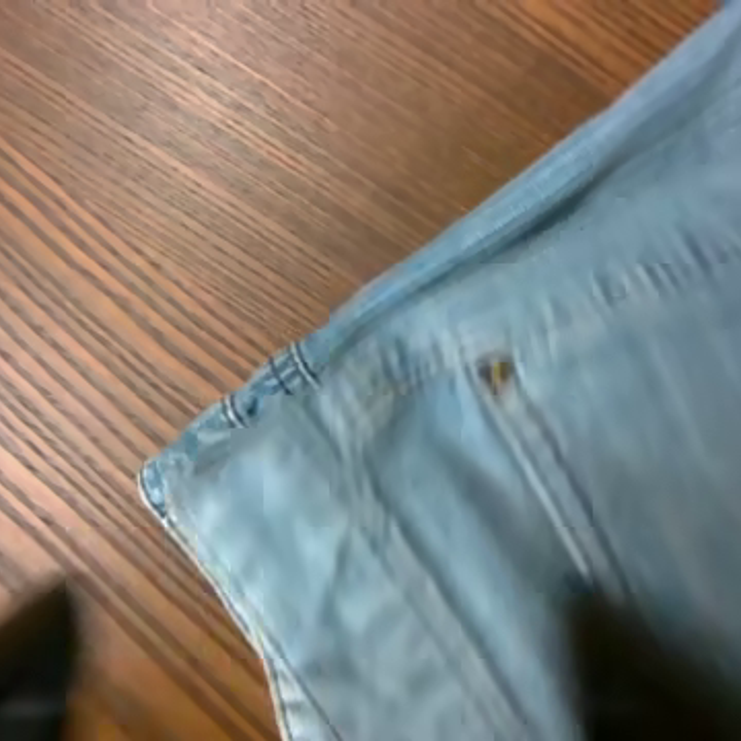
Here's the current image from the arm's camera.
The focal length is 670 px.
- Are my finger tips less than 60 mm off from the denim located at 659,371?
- No
